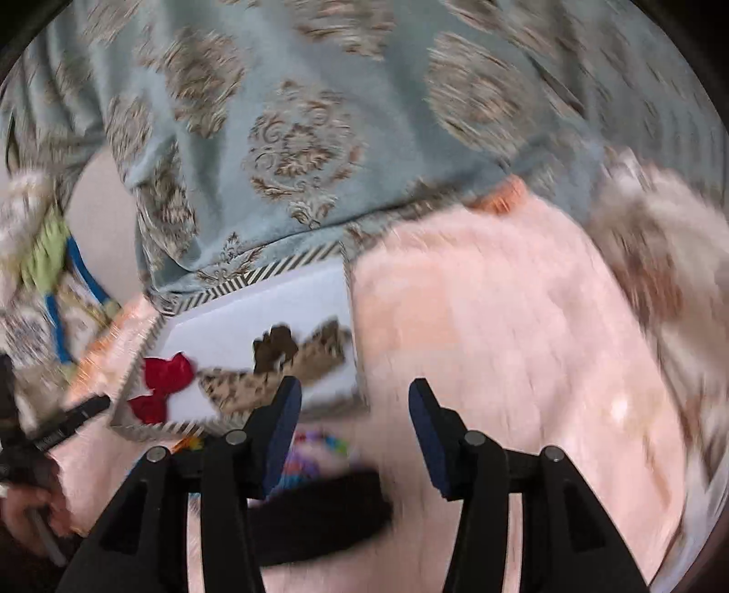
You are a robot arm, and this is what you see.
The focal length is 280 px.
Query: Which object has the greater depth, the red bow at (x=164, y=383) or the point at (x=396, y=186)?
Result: The point at (x=396, y=186).
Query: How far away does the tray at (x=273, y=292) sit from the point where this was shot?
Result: 14.7in.
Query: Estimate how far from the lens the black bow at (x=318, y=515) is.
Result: 5.0in.
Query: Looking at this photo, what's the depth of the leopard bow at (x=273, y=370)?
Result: 10.0in.
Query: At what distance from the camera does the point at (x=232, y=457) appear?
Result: 2.5in.
